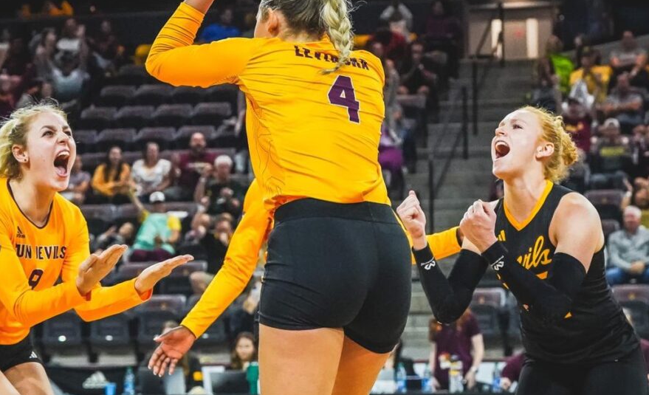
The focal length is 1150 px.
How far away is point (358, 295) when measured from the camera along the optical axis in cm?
342

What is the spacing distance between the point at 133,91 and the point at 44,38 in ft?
7.39

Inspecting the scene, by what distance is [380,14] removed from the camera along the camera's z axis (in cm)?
2005

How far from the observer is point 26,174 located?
15.7 feet

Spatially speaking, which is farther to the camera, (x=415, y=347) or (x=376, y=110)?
(x=415, y=347)

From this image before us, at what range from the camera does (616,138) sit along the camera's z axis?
13.5 meters

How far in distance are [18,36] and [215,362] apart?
11.0 metres

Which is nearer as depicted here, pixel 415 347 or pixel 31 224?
pixel 31 224

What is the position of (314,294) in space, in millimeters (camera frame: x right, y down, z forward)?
(-28, 287, 3387)

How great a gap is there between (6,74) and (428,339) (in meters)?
9.93

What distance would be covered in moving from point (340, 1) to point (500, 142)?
1099 mm

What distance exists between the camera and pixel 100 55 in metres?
18.6

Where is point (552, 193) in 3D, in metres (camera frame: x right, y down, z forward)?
(0.87, -0.02, 4.43)

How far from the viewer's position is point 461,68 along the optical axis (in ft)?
62.1

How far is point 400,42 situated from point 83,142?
188 inches

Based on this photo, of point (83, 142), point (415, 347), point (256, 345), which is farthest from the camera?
point (83, 142)

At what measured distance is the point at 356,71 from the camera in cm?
368

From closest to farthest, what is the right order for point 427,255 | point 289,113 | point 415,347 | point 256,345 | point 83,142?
1. point 289,113
2. point 427,255
3. point 256,345
4. point 415,347
5. point 83,142

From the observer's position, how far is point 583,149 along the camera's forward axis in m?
14.1

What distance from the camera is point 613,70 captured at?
15678 mm

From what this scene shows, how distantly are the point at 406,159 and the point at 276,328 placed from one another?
11.7m

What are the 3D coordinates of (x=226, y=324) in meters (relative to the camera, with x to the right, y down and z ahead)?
(-1.01, 1.30, 11.79)

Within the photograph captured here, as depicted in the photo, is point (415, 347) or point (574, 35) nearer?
point (415, 347)
